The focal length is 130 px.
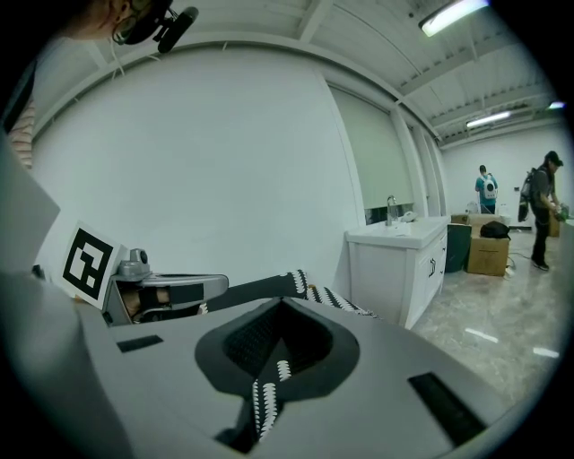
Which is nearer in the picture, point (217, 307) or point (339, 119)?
point (217, 307)

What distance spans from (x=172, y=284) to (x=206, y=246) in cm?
65.2

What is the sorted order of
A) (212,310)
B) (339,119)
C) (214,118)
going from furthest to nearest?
(339,119) → (214,118) → (212,310)

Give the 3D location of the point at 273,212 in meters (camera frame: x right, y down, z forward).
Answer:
(-0.068, -0.099, 0.779)

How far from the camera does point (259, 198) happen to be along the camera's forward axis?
2.476 feet

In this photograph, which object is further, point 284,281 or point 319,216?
point 319,216

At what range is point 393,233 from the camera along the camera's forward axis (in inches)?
26.21

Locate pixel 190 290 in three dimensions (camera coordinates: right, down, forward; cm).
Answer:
(-10.2, 6.5, 12.2)

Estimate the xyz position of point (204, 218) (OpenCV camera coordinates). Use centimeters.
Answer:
(-44.3, -6.4, 67.2)

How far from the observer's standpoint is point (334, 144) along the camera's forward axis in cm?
90.6

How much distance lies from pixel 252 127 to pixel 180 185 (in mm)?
559

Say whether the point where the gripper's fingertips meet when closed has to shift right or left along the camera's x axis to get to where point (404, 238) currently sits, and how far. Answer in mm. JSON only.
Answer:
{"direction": "right", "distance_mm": 581}

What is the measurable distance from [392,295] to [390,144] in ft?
6.371

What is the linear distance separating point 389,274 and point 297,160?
888mm

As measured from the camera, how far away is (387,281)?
2.138ft

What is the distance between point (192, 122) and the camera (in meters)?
0.620

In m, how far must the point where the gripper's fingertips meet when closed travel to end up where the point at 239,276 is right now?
0.704

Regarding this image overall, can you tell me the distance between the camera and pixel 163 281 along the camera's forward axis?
106 mm

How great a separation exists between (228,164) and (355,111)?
167.2 cm

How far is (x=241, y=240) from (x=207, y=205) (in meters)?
0.271

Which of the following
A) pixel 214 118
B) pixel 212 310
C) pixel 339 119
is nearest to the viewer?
pixel 212 310

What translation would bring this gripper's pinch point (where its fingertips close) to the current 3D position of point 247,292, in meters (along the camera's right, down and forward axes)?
(-0.196, 0.285, 0.572)

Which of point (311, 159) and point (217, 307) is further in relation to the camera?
point (311, 159)

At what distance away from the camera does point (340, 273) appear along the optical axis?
917 mm

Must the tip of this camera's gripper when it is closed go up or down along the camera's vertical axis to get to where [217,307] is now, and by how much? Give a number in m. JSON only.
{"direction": "down", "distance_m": 0.347}

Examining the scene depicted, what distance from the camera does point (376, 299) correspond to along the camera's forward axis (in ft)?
2.396

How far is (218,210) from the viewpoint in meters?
0.693
